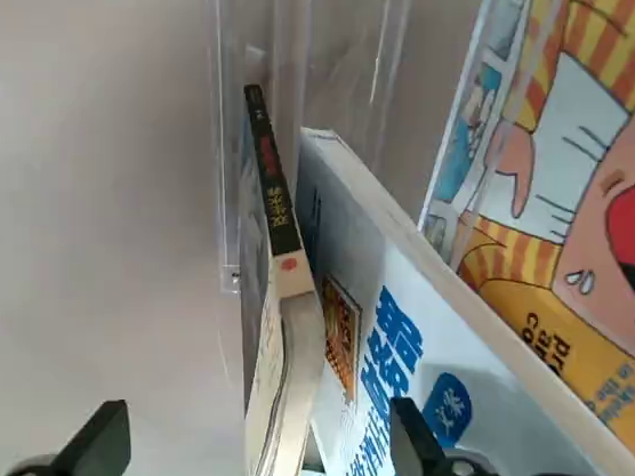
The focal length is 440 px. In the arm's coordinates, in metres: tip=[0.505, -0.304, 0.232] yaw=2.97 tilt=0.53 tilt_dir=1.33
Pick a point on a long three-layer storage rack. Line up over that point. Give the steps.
Long three-layer storage rack: pixel (232, 143)
Spot straight below the gripper: (268, 352)
Gap right in the picture ~ -0.042 m
Gap up in the picture ~ -0.001 m
Picture right, in the arm's axes = (cos(yaw), sin(yaw)) = (cos(2.97), sin(2.97)) = (-0.985, 0.171)
Picture up, in the arm's axes = (-sin(yaw), cos(yaw)) = (-0.171, -0.985)
Move = gap right * picture right + gap up * picture up = -0.042 * (-0.985, 0.171) + (-0.001) * (-0.171, -0.985) = (0.042, -0.006) m
Goal = tip + move = (0.505, -0.304) + (0.042, -0.006) = (0.547, -0.310) m
Distance to move = sqrt(0.042**2 + (-0.006)**2) = 0.042 m
Lined up already (within 0.02 m)? 0.042 >= 0.02, so no
